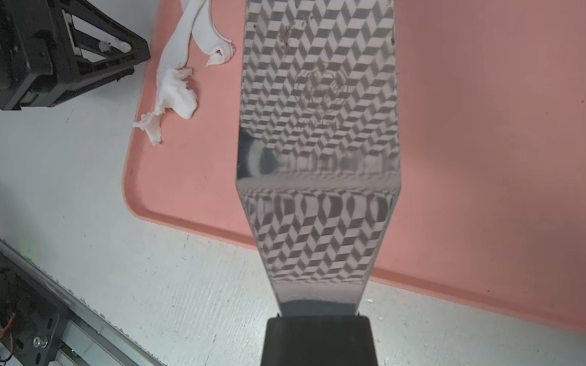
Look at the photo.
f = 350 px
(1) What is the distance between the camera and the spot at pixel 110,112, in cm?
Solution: Approximately 35.0 centimetres.
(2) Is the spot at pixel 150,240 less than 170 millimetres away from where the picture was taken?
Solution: No.
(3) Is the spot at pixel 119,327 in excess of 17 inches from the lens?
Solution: No.
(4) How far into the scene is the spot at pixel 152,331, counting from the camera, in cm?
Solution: Approximately 28.3 centimetres.
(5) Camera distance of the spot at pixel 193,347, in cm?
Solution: Approximately 26.1 centimetres.
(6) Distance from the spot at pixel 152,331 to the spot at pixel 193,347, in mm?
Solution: Approximately 46 millimetres.
